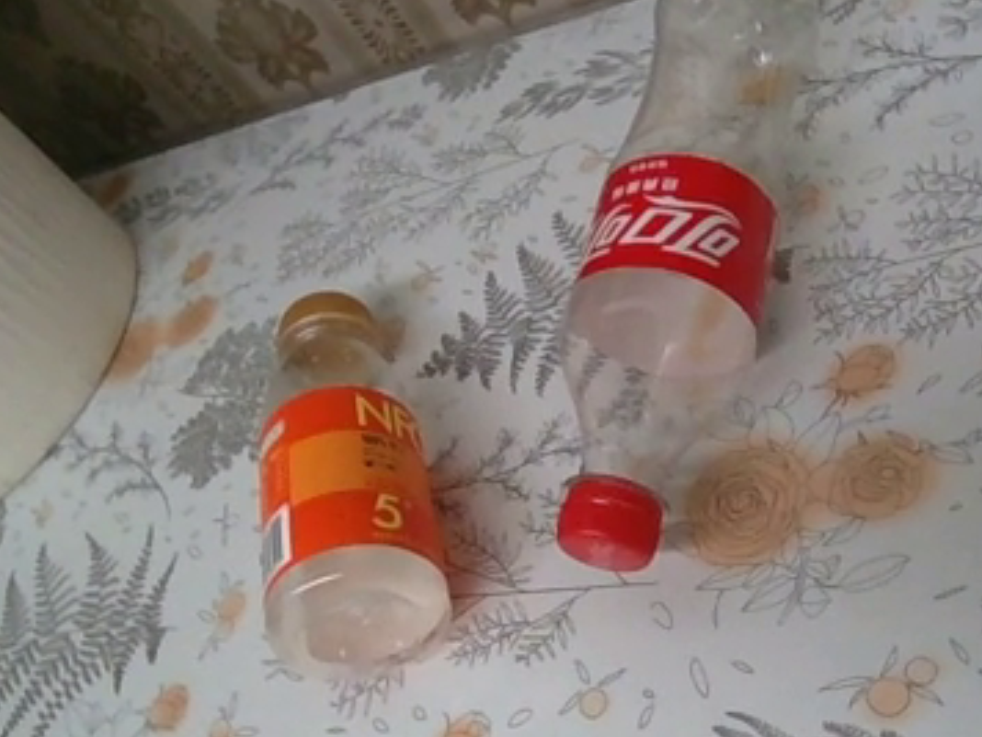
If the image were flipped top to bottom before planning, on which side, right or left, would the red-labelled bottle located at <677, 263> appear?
right
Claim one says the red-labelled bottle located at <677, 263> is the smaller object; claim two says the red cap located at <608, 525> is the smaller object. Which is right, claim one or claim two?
claim two
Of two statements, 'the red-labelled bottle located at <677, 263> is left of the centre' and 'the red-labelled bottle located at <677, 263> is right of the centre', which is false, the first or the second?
the first
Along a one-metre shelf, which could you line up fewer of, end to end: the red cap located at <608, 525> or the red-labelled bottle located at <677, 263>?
the red-labelled bottle
